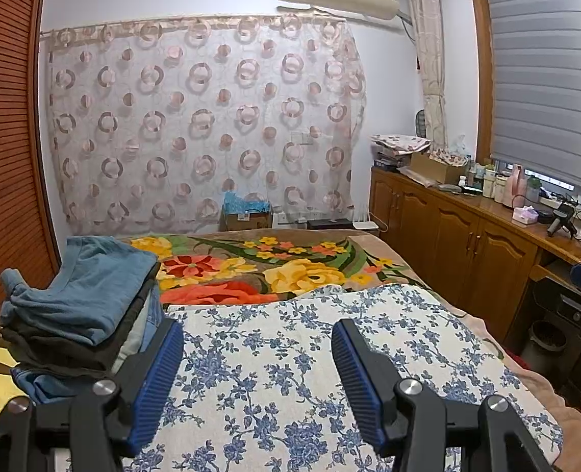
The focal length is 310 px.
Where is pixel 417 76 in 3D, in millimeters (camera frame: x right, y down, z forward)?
(1083, -1320, 2225)

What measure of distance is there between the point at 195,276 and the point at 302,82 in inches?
61.50

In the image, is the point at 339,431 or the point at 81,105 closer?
the point at 339,431

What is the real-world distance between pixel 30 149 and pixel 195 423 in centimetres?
119.9

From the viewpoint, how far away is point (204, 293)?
1063 millimetres

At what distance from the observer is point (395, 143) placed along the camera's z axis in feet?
6.89

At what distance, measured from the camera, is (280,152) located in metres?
2.17

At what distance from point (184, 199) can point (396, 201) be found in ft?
4.91

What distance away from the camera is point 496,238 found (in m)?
1.29

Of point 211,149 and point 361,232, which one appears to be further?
point 211,149

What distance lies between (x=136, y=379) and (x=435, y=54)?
2.46 meters

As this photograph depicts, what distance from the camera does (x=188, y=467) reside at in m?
0.25

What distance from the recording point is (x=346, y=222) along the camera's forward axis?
7.855ft

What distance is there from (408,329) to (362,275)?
0.74 m

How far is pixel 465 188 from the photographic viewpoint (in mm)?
1676

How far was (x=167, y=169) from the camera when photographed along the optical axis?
1.99 metres

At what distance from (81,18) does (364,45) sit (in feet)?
6.82

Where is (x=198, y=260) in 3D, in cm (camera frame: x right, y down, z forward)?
(-39.5, 10.5, 130.2)

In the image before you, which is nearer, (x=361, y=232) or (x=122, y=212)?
(x=361, y=232)

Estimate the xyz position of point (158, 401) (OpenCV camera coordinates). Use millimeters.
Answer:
(-38, 50, 78)

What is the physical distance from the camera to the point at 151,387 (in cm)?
7.5
